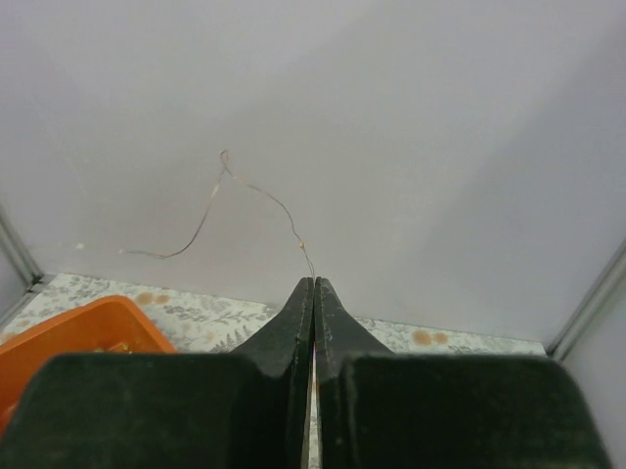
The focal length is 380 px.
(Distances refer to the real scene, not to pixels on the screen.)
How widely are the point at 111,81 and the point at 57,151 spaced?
0.201m

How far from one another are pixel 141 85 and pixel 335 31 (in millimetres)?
306

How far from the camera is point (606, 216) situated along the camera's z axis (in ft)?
1.955

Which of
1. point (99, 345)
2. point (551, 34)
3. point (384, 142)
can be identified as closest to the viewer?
point (551, 34)

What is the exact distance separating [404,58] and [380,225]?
0.903 feet

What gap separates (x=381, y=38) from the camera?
1.617ft

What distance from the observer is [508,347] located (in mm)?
786

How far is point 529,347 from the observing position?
788 mm

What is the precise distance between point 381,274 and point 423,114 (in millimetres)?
318

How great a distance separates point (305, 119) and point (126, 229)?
17.84 inches

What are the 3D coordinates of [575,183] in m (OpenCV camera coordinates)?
(0.389, -0.084, 0.570)

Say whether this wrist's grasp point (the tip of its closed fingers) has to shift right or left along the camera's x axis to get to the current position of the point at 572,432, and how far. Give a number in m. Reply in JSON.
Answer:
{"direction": "right", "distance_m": 0.022}

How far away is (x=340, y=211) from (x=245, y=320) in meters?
0.331

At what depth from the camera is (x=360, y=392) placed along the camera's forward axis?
0.032 m

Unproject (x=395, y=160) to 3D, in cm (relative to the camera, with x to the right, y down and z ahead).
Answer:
(12.2, -12.1, 59.4)

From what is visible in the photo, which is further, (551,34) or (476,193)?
(476,193)

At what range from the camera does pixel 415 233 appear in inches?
26.53

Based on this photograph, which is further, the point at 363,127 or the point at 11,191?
the point at 11,191

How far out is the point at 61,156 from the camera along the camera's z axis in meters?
0.689

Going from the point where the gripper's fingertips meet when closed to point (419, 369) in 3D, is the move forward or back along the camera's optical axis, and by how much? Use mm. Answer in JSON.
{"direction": "back", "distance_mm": 117}

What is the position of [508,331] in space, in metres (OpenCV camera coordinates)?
(0.398, 0.194, 0.791)

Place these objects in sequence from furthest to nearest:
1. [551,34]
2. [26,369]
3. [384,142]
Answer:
[26,369], [384,142], [551,34]

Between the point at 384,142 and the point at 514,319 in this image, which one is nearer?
the point at 384,142

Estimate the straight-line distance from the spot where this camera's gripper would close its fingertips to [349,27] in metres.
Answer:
0.452

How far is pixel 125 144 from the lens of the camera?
651mm

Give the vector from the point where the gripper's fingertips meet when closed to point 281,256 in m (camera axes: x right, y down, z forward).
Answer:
(-0.069, 0.016, 0.610)

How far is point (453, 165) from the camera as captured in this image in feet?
1.915
